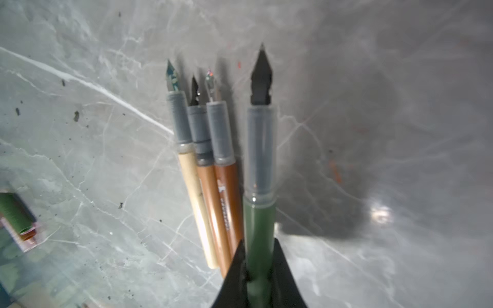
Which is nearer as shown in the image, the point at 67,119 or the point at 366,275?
the point at 366,275

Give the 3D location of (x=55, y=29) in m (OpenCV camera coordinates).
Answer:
(-0.143, -0.079, 0.123)

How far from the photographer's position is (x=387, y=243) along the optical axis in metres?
0.086

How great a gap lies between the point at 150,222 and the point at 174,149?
2.99 inches

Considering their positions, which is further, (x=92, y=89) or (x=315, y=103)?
(x=92, y=89)

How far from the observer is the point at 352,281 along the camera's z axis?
0.097 m

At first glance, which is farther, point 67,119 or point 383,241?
point 67,119

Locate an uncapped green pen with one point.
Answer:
(260, 159)

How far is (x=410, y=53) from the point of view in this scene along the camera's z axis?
64 mm

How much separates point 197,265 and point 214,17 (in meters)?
0.162

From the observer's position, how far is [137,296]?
0.193 metres

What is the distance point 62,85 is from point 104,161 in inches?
2.52

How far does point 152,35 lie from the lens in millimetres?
98

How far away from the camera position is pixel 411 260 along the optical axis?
84 millimetres

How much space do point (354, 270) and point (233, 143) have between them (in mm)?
93

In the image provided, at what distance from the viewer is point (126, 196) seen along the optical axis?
14.9cm

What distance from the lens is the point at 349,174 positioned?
8.3 centimetres

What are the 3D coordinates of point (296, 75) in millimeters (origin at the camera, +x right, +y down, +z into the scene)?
(18, -31, 79)
